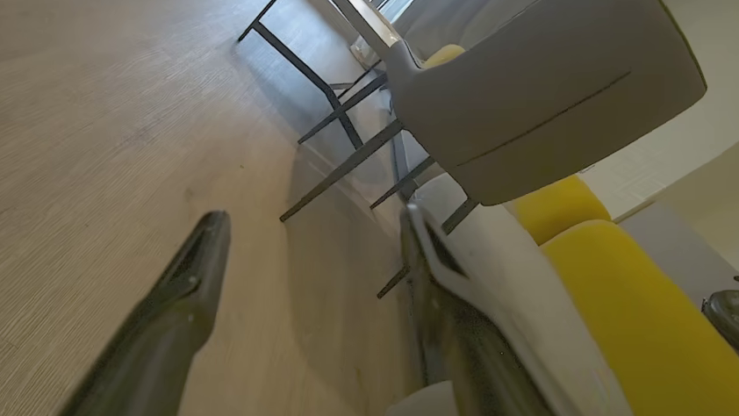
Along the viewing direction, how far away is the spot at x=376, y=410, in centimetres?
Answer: Roughly 99.2 centimetres.
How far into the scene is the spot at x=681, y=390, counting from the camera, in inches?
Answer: Roughly 56.7 inches.
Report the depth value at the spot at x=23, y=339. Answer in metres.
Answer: Roughly 0.515 metres.
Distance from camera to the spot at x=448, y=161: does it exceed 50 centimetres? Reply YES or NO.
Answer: YES.
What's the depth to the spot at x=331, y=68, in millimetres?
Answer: Roughly 2541 millimetres.
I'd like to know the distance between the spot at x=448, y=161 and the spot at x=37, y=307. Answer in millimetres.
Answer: Roughly 878 millimetres.
